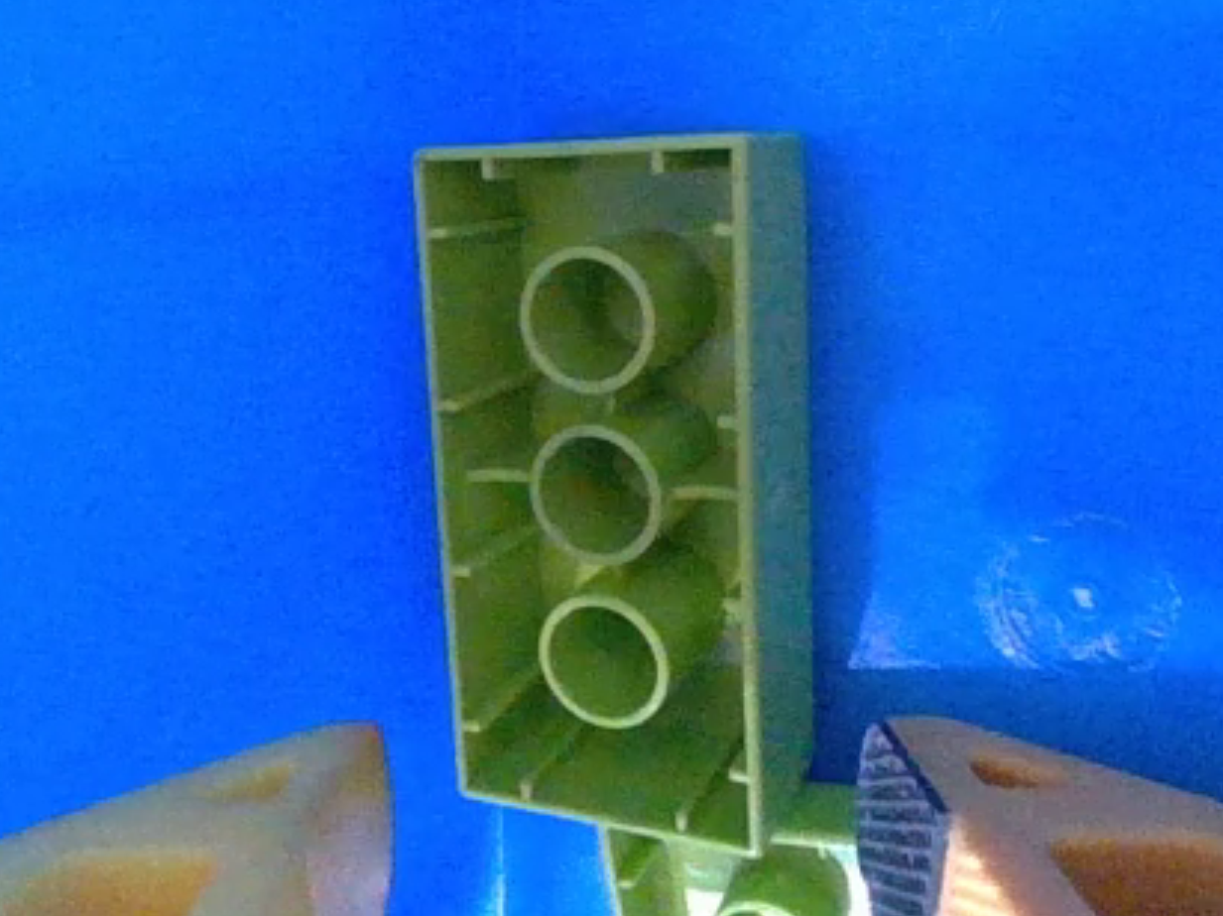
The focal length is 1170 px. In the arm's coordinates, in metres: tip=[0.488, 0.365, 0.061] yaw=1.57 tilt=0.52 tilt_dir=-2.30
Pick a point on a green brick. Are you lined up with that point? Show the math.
Green brick: at (608, 489)
Going straight down, the gripper lands at: (712, 682)
Offset right in the image ≈ -0.013 m
Offset up in the image ≈ 0.017 m
Image right, in the arm's axes = (cos(yaw), sin(yaw)) = (cos(1.57), sin(1.57)) = (0.001, 1.000)
Image up, in the arm's axes = (-sin(yaw), cos(yaw)) = (-1.000, 0.001)
Move = offset right × image right + offset up × image up = -0.013 × (0.001, 1.000) + 0.017 × (-1.000, 0.001) = (-0.017, -0.013) m
Goal = tip + move = (0.488, 0.365) + (-0.017, -0.013) = (0.471, 0.352) m
Length of the move = √((-0.017)² + (-0.013)²) = 0.021 m
Lined up (within 0.02 m)? 0.021 ≥ 0.02, so no
